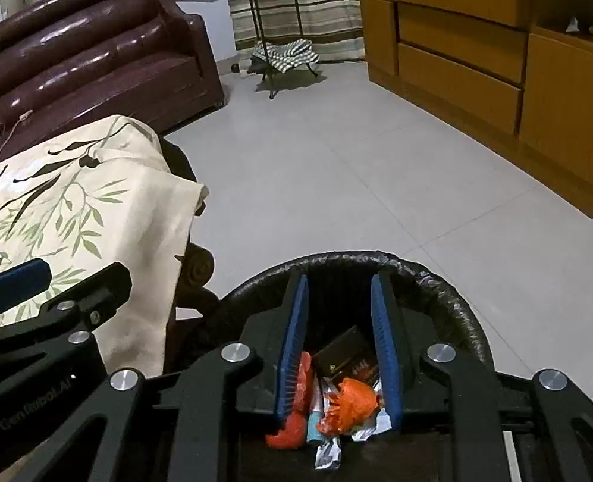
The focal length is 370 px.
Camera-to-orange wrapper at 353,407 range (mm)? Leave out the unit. 299
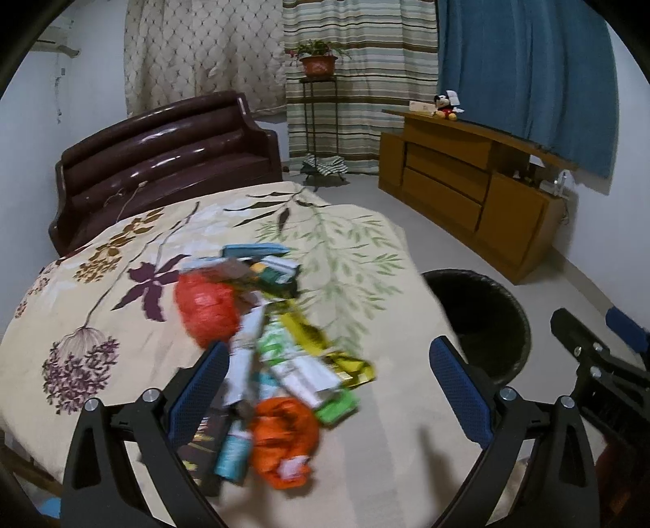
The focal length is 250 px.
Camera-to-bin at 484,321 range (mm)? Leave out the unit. 414
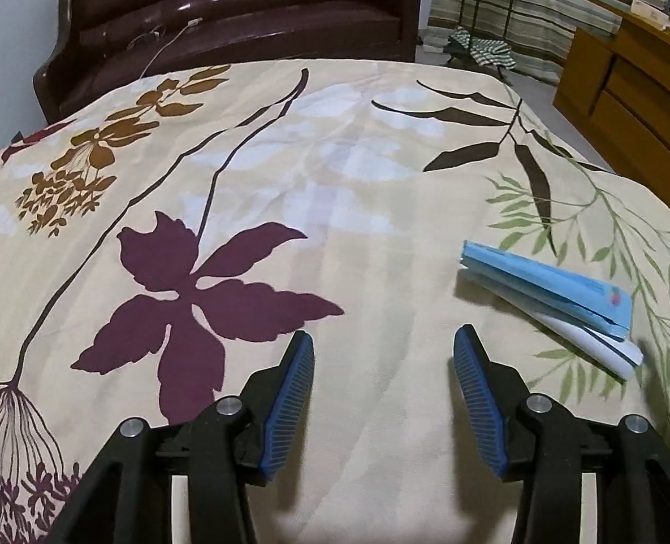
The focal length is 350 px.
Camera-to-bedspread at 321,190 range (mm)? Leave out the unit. 183
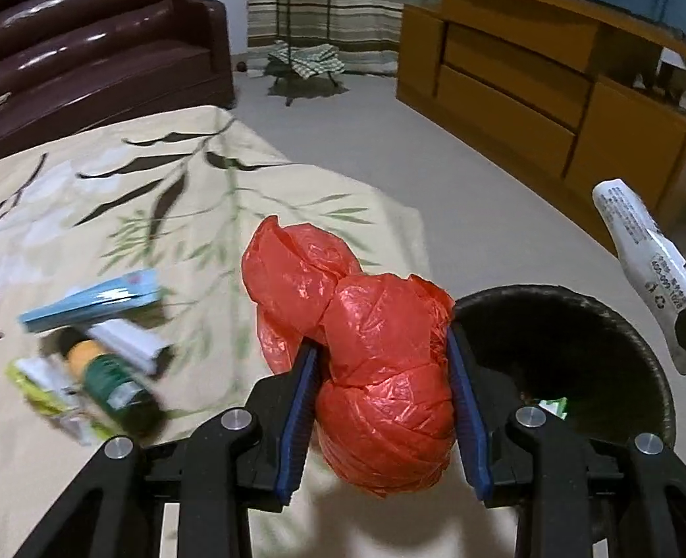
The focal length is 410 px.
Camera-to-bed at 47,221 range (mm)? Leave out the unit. 259
